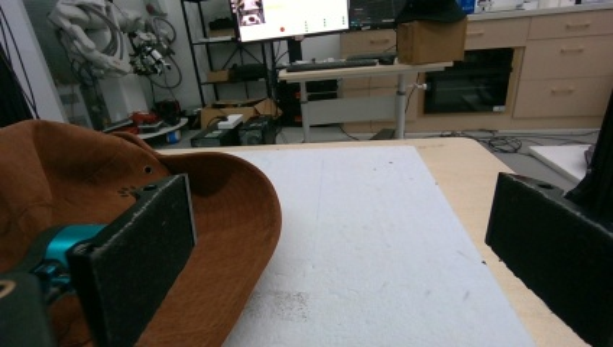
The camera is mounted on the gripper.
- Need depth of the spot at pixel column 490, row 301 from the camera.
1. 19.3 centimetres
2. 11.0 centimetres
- 1. 19.3 centimetres
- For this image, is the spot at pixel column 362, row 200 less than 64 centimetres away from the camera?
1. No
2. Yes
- 2. Yes
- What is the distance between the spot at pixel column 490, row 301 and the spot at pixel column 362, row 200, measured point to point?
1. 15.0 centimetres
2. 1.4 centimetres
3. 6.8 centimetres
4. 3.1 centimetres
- 1. 15.0 centimetres
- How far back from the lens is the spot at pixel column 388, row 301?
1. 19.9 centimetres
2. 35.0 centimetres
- 1. 19.9 centimetres
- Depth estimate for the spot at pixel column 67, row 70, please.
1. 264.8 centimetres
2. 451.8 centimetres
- 1. 264.8 centimetres
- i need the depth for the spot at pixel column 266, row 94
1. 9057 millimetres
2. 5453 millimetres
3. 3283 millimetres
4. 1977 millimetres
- 3. 3283 millimetres
